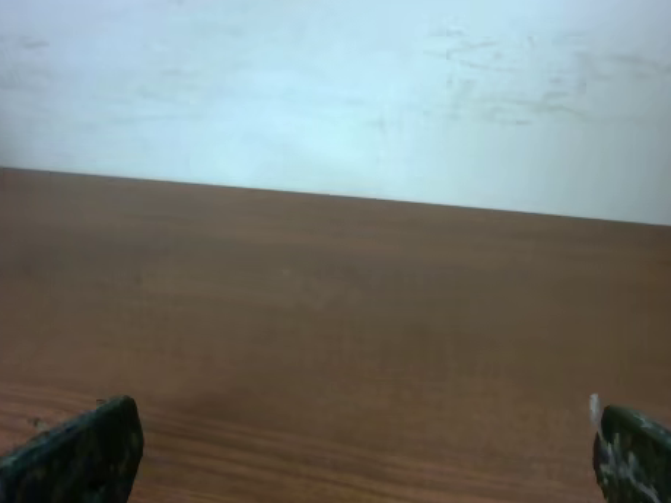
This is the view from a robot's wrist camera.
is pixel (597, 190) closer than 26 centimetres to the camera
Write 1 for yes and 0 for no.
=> 0
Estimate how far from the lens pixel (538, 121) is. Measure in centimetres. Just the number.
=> 54.6
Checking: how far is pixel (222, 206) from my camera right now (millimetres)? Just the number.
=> 615
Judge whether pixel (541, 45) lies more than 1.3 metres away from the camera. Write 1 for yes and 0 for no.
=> 0
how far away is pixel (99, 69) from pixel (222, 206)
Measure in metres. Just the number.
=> 0.242
